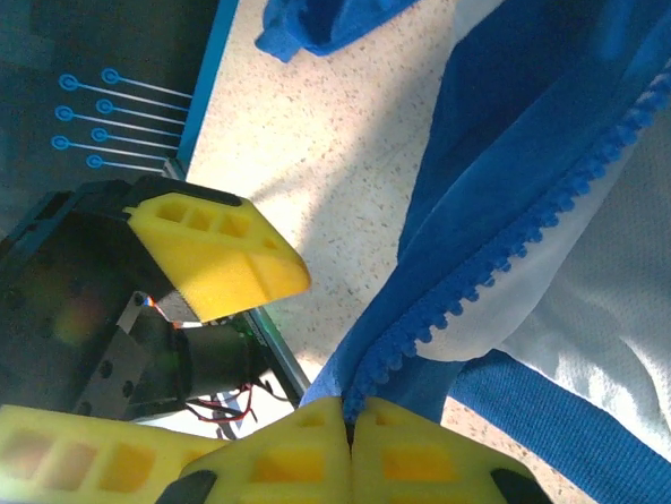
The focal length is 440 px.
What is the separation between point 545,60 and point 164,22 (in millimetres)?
453

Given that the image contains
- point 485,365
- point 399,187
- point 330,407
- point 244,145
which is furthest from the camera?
point 244,145

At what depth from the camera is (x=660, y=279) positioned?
171mm

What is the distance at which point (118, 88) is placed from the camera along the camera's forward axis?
51.9 centimetres

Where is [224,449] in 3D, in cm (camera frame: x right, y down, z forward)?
(-1.7, 3.1, 6.9)

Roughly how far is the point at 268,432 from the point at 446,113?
0.21 metres

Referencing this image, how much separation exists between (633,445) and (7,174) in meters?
0.63

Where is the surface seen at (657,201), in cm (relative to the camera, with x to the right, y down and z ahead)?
(13.0, -2.1, 17.4)

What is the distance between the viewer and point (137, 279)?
174 mm

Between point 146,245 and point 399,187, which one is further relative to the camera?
point 399,187

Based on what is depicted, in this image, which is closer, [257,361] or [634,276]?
[634,276]

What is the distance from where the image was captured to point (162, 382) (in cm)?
32.8

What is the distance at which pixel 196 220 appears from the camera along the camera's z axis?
0.16m

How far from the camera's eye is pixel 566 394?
0.20m

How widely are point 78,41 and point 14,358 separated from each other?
1.514 ft

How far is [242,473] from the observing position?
6.3 centimetres

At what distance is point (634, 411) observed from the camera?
172mm
